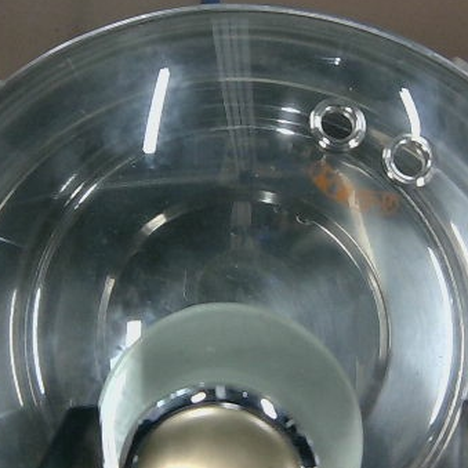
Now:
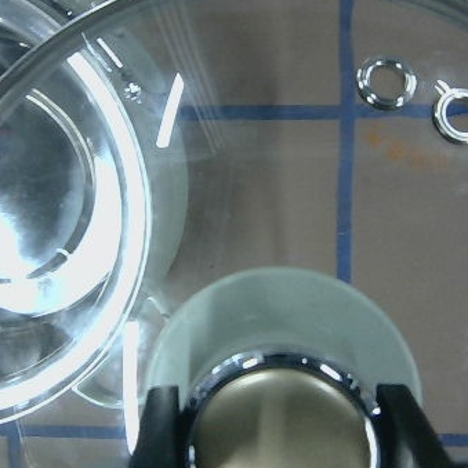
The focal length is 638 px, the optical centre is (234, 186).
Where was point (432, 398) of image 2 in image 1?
out of view
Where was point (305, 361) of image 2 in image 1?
moved
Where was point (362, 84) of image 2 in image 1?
out of view
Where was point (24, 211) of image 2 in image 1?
hidden
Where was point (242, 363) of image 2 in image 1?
moved
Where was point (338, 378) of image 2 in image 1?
moved
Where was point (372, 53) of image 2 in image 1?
out of view
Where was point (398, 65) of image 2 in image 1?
out of view
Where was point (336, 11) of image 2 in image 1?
out of view
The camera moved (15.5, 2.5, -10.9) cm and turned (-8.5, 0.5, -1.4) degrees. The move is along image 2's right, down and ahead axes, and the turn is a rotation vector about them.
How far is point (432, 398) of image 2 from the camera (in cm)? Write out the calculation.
Match in image 1: out of view, so can't triangulate
Estimated depth ≈ 45.9 cm
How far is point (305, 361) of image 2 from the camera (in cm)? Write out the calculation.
Match in image 1: it moved, so can't triangulate
Estimated depth ≈ 13.9 cm
